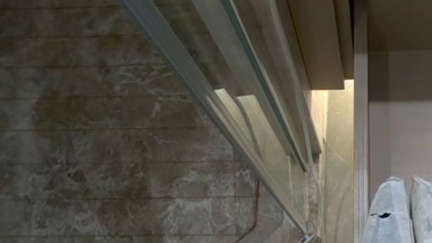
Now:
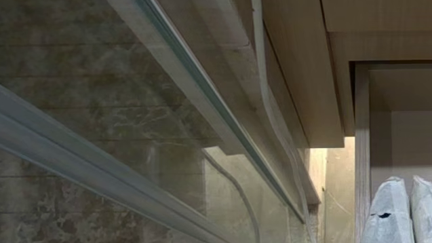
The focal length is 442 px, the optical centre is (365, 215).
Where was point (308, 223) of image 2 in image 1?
[310, 171]
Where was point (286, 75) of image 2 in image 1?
[289, 1]
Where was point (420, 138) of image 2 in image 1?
[416, 76]
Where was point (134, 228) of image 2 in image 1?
[142, 178]
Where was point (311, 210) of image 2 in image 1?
[314, 158]
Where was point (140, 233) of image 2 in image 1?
[148, 182]
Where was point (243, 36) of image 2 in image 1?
out of view
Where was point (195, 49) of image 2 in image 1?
out of view
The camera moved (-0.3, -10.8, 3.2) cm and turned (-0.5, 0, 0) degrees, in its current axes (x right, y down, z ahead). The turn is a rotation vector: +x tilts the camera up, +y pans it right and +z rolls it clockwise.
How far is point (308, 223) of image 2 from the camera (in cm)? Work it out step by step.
In image 1: (310, 171)
Lens distortion: small
With the camera's turn undone = (310, 171) rotated by (0.5, 0, 0) degrees = (310, 167)
Disparity in y = 167 − 223 = -56 px
Pixels from centre = 167 − 215 = -48 px
Depth = (focal length × move down − pixels from centre × move ahead) / disparity = (442 × (-10.8) − (-48) × 3.2) / (-56) = (-4773.6 − (-153.6)) / (-56) = -4620 / (-56) = 82.5 cm
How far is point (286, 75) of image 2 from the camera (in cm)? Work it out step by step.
In image 1: (289, 1)
Lens distortion: small
With the camera's turn undone = (289, 1) rotated by (0.5, 0, 0) degrees = (289, -4)
Disparity in y = -4 − 75 = -79 px
Pixels from centre = -4 − 215 = -219 px
Depth = (focal length × move down − pixels from centre × move ahead) / disparity = (442 × (-10.8) − (-219) × 3.2) / (-79) = (-4773.6 − (-700.8)) / (-79) = -4072.8 / (-79) = 51.6 cm
